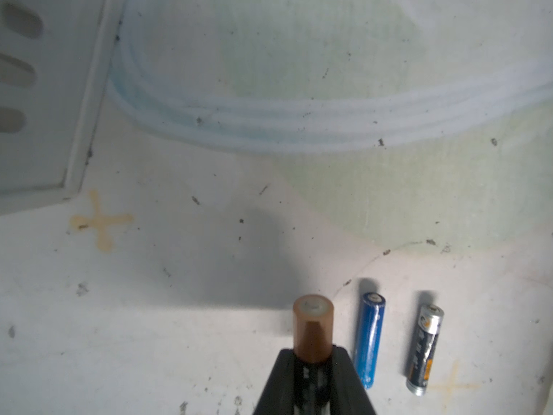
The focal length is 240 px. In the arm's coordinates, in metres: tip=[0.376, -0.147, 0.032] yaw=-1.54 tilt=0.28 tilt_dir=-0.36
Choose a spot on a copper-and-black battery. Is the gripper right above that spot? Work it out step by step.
Copper-and-black battery: pixel (312, 330)
Where the gripper would land: (313, 347)
Error right in the picture ≈ -0.002 m
Error up in the picture ≈ 0.015 m
Picture right, in the arm's axes = (cos(yaw), sin(yaw)) = (cos(-1.54), sin(-1.54)) = (0.031, -1.000)
Picture up, in the arm's axes = (-sin(yaw), cos(yaw)) = (1.000, 0.031)
Move = error right · picture right + error up · picture up = -0.002 · (0.031, -1.000) + 0.015 · (1.000, 0.031) = (0.015, 0.002) m
New position = tip + move = (0.376, -0.147) + (0.015, 0.002) = (0.391, -0.145) m
Length of the move = √(0.015² + 0.002²) = 0.015 m
Lined up (within 0.02 m)? 0.015 < 0.02, so yes
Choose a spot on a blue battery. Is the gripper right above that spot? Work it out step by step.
Blue battery: pixel (371, 337)
Where the gripper would land: (313, 347)
Error right in the picture ≈ 0.027 m
Error up in the picture ≈ -0.007 m (measured parallel to the ground, though from here the point appears above the landing spot)
Picture right, in the arm's axes = (cos(yaw), sin(yaw)) = (cos(-1.54), sin(-1.54)) = (0.031, -1.000)
Picture up, in the arm's axes = (-sin(yaw), cos(yaw)) = (1.000, 0.031)
Move = error right · picture right + error up · picture up = 0.027 · (0.031, -1.000) + (-0.007) · (1.000, 0.031) = (-0.006, -0.027) m
New position = tip + move = (0.376, -0.147) + (-0.006, -0.027) = (0.370, -0.174) m
Length of the move = √((-0.006)² + (-0.027)²) = 0.028 m
Lined up (within 0.02 m)? 0.028 ≥ 0.02, so no
